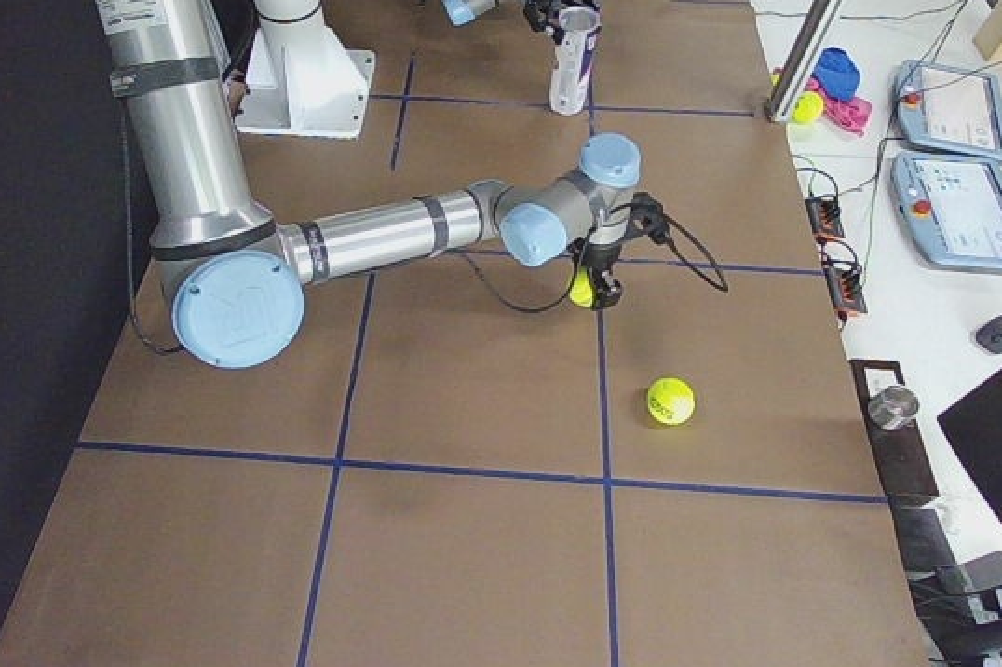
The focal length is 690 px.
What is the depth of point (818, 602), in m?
0.915
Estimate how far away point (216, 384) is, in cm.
109.6
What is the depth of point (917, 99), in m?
1.583
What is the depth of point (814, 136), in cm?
157.0
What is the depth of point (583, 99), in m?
1.420
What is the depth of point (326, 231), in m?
0.829
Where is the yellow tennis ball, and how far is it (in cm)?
(671, 399), 101.8 cm
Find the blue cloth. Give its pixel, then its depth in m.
(835, 69), 1.681 m
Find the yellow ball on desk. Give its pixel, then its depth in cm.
(809, 108), 155.0 cm
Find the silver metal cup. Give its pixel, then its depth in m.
(893, 407), 1.088 m
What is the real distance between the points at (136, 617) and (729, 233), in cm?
112.1
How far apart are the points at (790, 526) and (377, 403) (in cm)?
62.7
